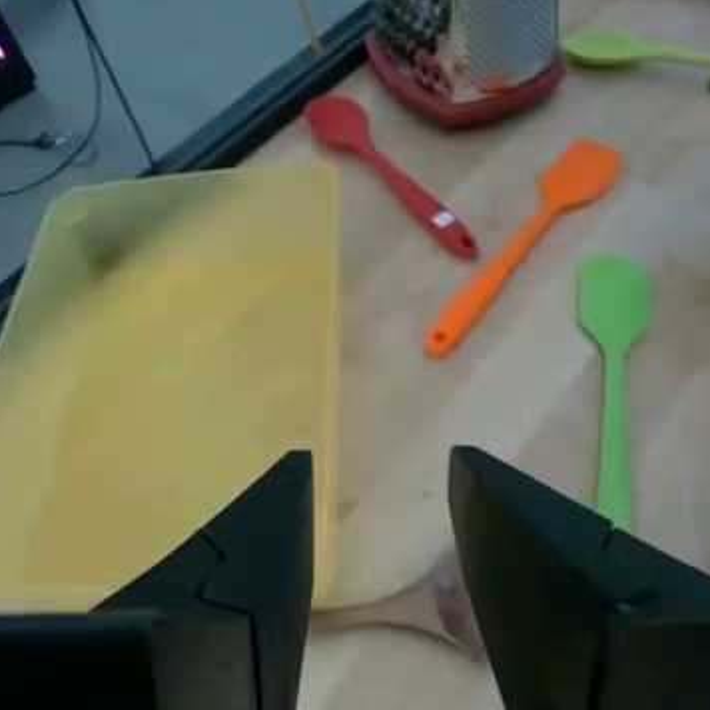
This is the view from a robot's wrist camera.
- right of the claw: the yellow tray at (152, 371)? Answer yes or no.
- no
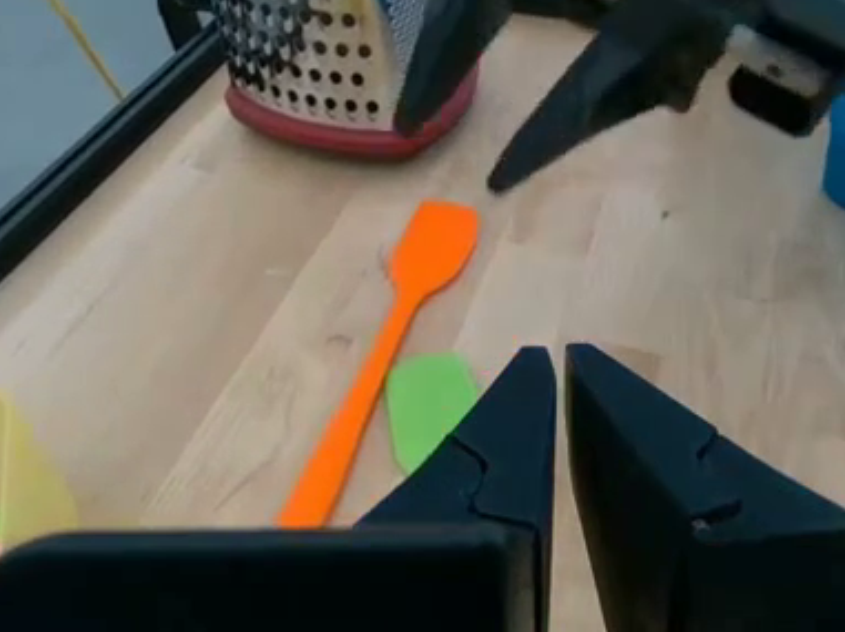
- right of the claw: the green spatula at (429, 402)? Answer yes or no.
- no
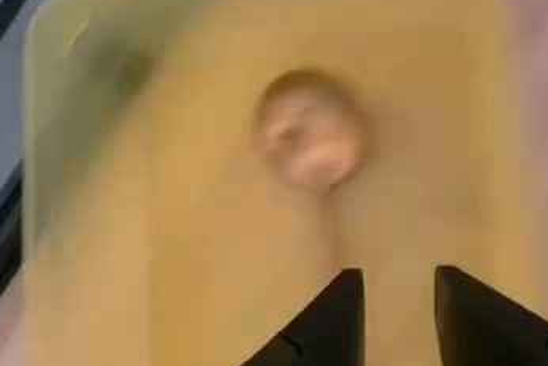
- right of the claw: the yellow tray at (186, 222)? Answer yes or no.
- no
